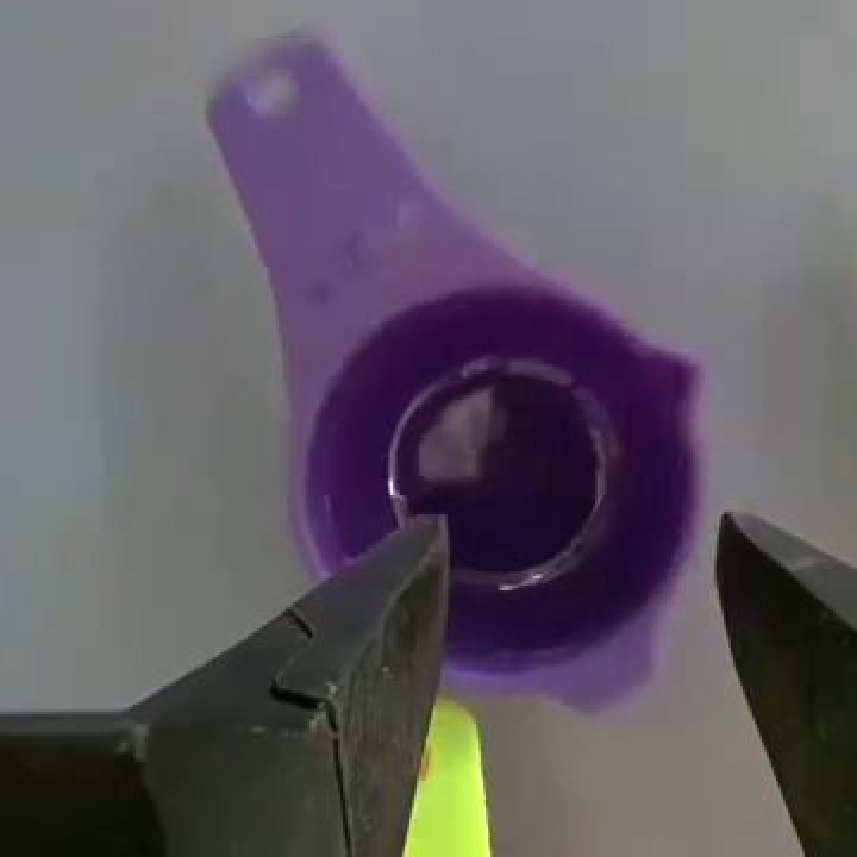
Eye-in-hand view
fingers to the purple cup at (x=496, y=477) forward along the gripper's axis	5.7cm
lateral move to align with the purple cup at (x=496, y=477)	1.8cm to the left
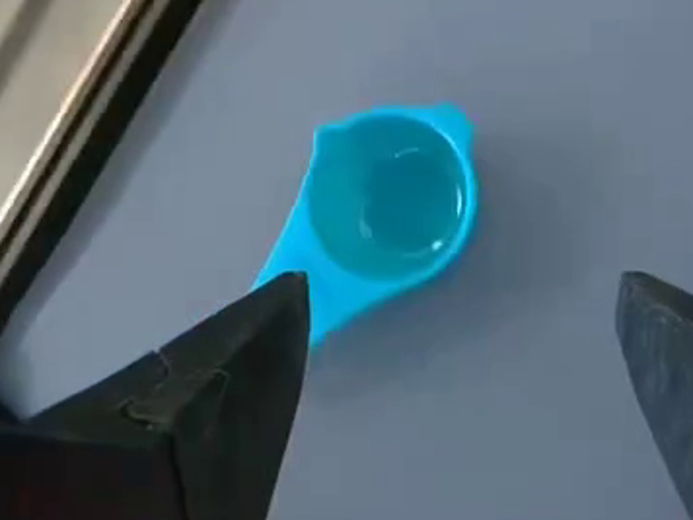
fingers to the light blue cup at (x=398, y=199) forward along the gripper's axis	14.5cm
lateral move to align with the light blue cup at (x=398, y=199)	1.5cm to the left
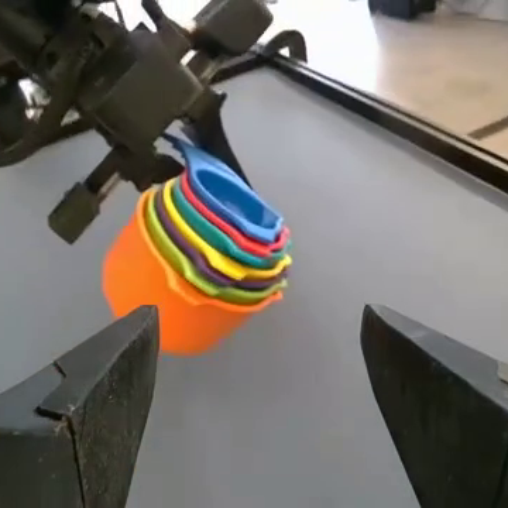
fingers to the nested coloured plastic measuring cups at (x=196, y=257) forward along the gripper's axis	8.3cm
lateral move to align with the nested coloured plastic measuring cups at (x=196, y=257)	2.4cm to the left
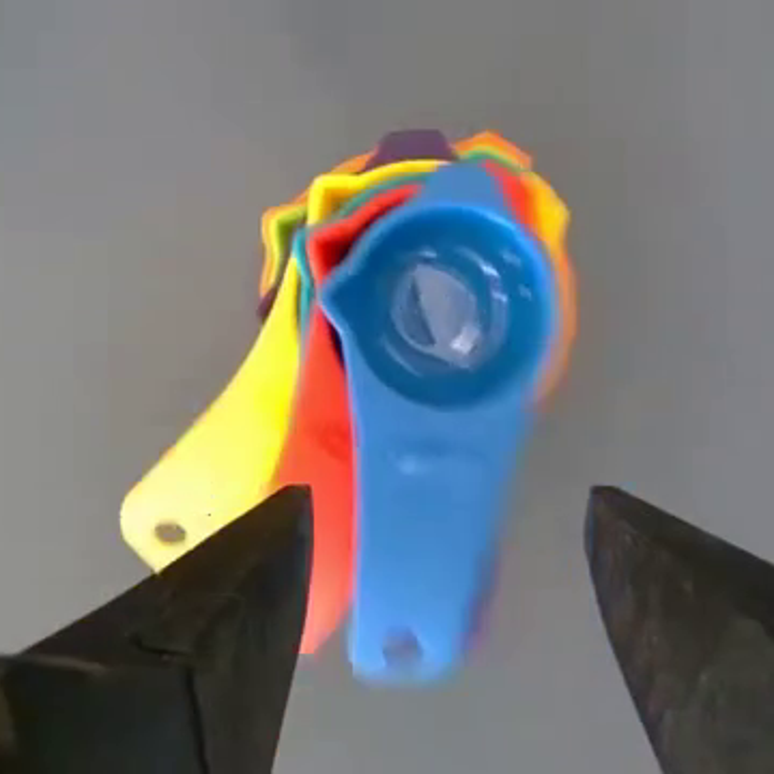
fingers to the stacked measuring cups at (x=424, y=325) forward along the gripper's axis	7.7cm
